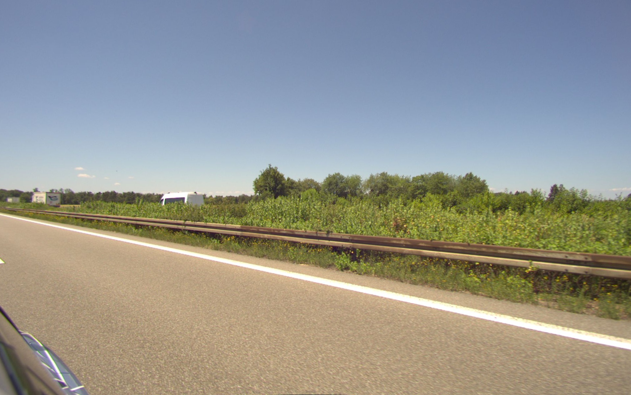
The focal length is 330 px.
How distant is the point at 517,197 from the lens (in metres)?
29.9

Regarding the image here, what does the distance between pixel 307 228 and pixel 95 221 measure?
55.4 ft

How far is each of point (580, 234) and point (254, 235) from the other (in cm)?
726

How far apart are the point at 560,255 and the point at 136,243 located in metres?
12.1

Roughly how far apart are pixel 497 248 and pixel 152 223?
42.7 feet

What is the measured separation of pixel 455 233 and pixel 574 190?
2858 centimetres

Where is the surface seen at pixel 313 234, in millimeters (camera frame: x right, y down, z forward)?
(69, 884, 7787)

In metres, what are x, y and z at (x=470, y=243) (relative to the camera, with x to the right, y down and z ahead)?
(2.76, 0.78, 5.66)

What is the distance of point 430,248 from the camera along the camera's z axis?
19.9 feet

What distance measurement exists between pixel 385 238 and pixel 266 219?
214 inches

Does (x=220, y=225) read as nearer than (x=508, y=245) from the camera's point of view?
No

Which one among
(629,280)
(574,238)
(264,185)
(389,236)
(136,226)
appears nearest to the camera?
(629,280)

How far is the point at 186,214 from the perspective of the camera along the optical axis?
13.7 meters

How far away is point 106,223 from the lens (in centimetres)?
1912

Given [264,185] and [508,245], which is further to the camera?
[264,185]

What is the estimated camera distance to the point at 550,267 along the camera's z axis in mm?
4789

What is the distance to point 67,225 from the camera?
21355 millimetres

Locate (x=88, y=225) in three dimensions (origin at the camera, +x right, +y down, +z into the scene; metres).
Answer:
(-12.84, 1.64, 18.93)

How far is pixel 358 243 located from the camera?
7096 millimetres

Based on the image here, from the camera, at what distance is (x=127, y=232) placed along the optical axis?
14.9 m

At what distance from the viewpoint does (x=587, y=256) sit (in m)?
4.55

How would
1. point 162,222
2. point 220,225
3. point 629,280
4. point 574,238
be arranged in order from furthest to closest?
point 162,222
point 220,225
point 574,238
point 629,280

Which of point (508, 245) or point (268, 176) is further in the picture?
point (268, 176)
